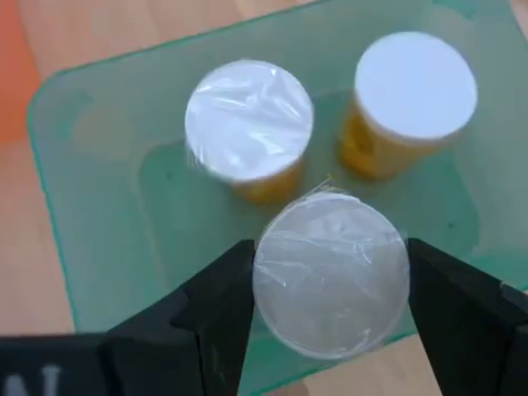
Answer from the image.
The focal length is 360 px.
Does hugging the left side of the frame give less or more clearance from the teal bin at pixel (502, 199) than hugging the right side?
(a) less (b) more
b
To lose sight of the teal bin at pixel (502, 199) as quickly as possible by panning, which way should the camera go, left or right?
(a) left (b) right
a
